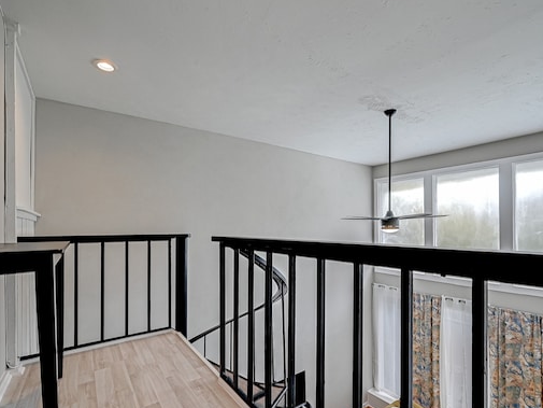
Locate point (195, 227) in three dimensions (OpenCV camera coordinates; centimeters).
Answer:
(-94, 29, 379)

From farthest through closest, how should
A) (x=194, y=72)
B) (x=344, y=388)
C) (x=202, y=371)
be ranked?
(x=344, y=388)
(x=194, y=72)
(x=202, y=371)

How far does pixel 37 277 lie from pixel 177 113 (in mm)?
2607

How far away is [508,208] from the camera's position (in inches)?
164

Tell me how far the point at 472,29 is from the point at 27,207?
3496mm

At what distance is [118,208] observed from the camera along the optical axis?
3251mm

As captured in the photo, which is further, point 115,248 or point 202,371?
point 115,248

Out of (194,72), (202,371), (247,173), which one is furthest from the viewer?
(247,173)

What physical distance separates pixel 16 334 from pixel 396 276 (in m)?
5.08

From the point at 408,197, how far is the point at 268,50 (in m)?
4.27

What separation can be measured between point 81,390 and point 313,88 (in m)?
2.79

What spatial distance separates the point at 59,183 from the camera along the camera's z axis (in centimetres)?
294

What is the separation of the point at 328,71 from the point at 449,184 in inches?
139

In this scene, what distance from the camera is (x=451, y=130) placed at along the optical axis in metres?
3.91

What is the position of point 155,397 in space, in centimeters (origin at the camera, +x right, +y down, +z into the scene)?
(-67, 112, 180)

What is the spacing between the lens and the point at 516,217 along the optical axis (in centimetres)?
409

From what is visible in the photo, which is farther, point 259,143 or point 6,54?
point 259,143

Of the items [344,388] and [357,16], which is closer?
[357,16]

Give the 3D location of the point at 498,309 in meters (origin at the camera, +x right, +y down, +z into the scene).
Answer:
(2.91, 1.35, 4.01)

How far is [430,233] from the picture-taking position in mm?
5050

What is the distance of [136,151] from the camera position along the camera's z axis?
3.41m

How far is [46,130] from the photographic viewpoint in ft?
9.52

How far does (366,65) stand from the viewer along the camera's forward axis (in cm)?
236
